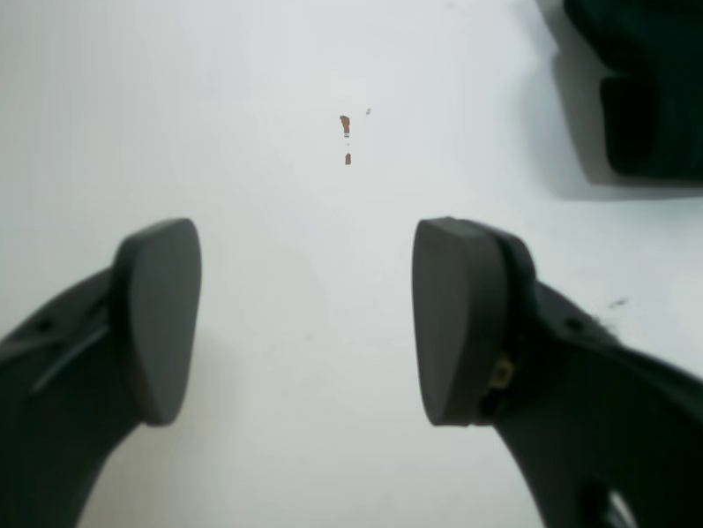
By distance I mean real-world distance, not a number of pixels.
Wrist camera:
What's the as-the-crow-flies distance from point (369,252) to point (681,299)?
around 116mm
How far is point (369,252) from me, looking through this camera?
around 191mm
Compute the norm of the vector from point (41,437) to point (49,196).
around 171mm
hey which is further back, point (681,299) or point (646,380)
point (681,299)
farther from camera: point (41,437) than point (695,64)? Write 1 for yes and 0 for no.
0
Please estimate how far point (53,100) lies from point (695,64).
around 275mm
